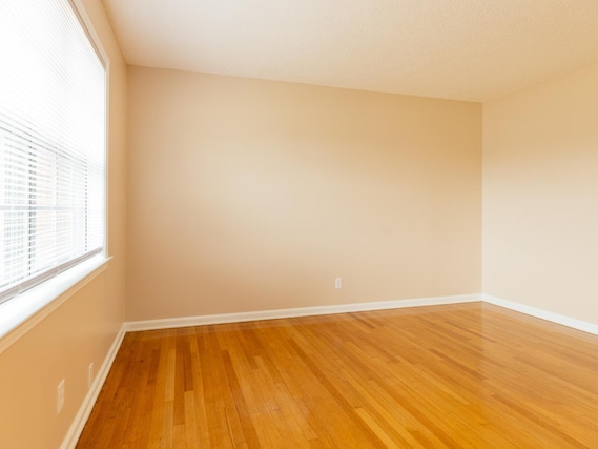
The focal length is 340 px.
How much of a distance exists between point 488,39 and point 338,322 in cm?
293

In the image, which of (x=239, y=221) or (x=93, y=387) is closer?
(x=93, y=387)

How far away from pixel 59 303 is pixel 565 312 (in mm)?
4415

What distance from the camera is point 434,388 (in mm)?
2274

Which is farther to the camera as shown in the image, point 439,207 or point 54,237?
point 439,207

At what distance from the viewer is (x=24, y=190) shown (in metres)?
1.26

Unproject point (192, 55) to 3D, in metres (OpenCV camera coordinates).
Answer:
(-0.97, -1.55, 3.12)

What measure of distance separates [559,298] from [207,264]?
373 cm

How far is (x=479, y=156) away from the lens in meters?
4.56

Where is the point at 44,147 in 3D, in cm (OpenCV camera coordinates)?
(-108, -33, 144)

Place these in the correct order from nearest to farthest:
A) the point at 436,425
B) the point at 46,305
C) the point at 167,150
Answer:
the point at 46,305
the point at 436,425
the point at 167,150

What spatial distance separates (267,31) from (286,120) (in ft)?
3.62

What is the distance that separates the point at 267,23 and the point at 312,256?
2.31m

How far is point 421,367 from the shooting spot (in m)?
2.59

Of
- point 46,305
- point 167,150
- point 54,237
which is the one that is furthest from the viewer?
point 167,150

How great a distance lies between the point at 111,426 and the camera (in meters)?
1.83

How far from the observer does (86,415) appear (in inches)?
73.2

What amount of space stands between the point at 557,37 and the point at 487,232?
2.38m

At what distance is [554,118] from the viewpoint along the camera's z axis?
372cm

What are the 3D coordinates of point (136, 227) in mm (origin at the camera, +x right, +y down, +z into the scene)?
(-1598, 30, 3336)

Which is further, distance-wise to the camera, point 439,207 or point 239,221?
point 439,207

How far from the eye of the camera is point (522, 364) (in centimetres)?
266

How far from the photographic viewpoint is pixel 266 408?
2.03 meters
